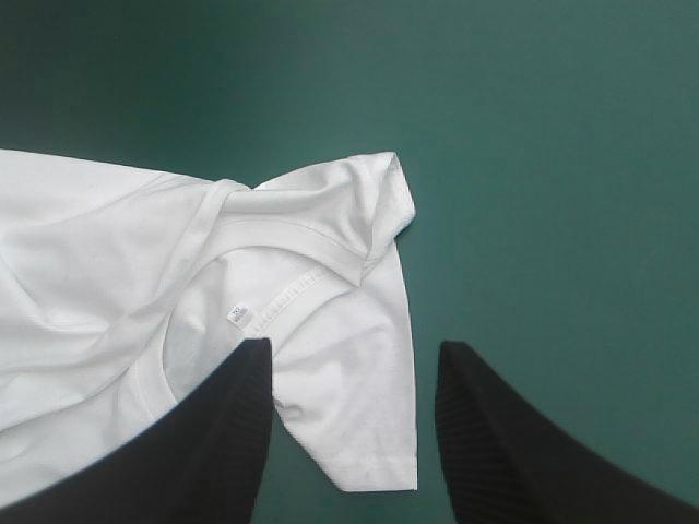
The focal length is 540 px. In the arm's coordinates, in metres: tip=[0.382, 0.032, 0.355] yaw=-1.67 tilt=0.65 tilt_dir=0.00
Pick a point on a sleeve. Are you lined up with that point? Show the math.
Sleeve: pixel (343, 366)
Going straight down, the gripper lands at: (376, 391)
Offset right in the picture ~ -0.023 m
Offset up in the picture ~ 0.017 m
Picture right, in the arm's axes = (cos(yaw), sin(yaw)) = (cos(-1.67), sin(-1.67)) = (-0.099, -0.995)
Picture up, in the arm's axes = (-sin(yaw), cos(yaw)) = (0.995, -0.099)
Move = offset right * picture right + offset up * picture up = -0.023 * (-0.099, -0.995) + 0.017 * (0.995, -0.099) = (0.019, 0.021) m
Goal = tip + move = (0.382, 0.032) + (0.019, 0.021) = (0.401, 0.053) m
Length of the move = sqrt(0.019**2 + 0.021**2) = 0.028 m
Lined up (within 0.02 m)? 0.028 >= 0.02, so no
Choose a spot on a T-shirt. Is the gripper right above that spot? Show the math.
T-shirt: pixel (139, 273)
Going straight down, the gripper lands at: (376, 391)
Offset right in the picture ~ -0.177 m
Offset up in the picture ~ 0.083 m
Picture right, in the arm's axes = (cos(yaw), sin(yaw)) = (cos(-1.67), sin(-1.67)) = (-0.099, -0.995)
Picture up, in the arm's axes = (-sin(yaw), cos(yaw)) = (0.995, -0.099)
Move = offset right * picture right + offset up * picture up = -0.177 * (-0.099, -0.995) + 0.083 * (0.995, -0.099) = (0.100, 0.168) m
Goal = tip + move = (0.382, 0.032) + (0.100, 0.168) = (0.482, 0.200) m
Length of the move = sqrt(0.100**2 + 0.168**2) = 0.196 m
Lined up (within 0.02 m)? 0.196 >= 0.02, so no
